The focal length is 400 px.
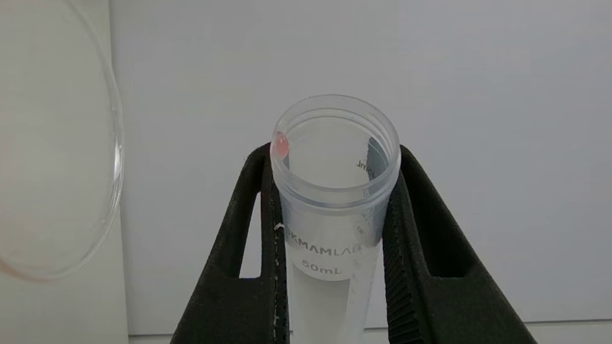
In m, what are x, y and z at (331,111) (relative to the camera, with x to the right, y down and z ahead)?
(0.010, -0.024, 0.164)

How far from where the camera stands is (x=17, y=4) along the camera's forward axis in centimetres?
24.2

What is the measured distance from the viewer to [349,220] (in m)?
0.140

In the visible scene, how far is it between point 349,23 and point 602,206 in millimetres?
288

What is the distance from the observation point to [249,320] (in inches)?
3.96

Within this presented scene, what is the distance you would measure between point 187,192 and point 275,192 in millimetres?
251

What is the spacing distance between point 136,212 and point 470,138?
0.318m

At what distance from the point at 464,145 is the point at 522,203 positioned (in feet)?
0.249

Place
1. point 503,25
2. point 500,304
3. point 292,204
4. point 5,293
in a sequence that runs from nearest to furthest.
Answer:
1. point 500,304
2. point 292,204
3. point 5,293
4. point 503,25

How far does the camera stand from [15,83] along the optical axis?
0.236 metres

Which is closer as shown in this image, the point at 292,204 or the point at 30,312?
the point at 292,204

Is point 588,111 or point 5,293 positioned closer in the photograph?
point 5,293

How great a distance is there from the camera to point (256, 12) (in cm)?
36.7

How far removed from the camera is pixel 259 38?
0.368 metres

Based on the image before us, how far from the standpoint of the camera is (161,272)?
1.249ft

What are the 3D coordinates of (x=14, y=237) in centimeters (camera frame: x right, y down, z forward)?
(-16.9, 3.8, 22.8)

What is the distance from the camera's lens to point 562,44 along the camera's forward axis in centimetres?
36.7
